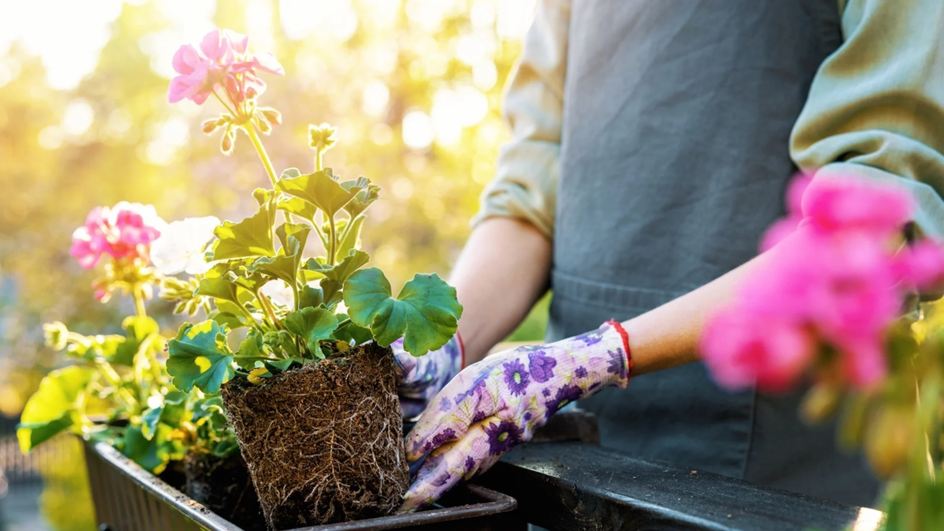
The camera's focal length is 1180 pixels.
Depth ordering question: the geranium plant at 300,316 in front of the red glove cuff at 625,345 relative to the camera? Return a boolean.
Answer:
True
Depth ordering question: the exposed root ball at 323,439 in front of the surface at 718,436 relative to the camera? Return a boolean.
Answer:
True
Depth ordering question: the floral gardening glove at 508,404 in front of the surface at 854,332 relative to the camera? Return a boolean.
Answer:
False
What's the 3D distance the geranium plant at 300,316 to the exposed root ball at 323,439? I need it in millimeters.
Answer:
The 3D distance between the geranium plant at 300,316 and the exposed root ball at 323,439 comes to 80 mm.
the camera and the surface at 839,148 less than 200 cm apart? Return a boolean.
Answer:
True
